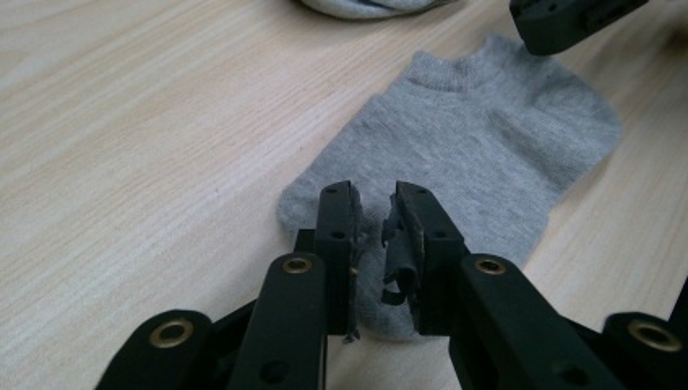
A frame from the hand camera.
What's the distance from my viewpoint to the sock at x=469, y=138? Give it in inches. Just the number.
5.4
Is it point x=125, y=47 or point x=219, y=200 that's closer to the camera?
point x=219, y=200
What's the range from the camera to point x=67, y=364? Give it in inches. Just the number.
3.7
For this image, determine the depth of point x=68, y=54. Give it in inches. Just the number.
5.5
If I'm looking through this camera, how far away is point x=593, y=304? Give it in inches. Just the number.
4.7
